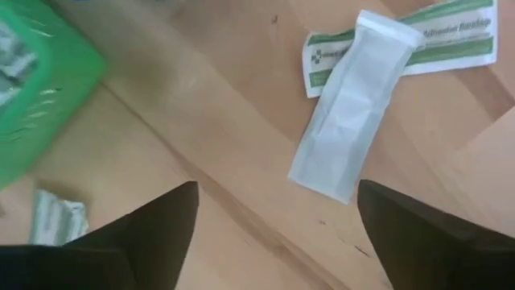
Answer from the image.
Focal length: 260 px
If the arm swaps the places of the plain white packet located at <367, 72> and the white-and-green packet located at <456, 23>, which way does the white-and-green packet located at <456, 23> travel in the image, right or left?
left

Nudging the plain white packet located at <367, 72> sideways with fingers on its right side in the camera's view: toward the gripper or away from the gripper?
toward the gripper

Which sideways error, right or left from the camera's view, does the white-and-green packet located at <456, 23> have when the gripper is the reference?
right

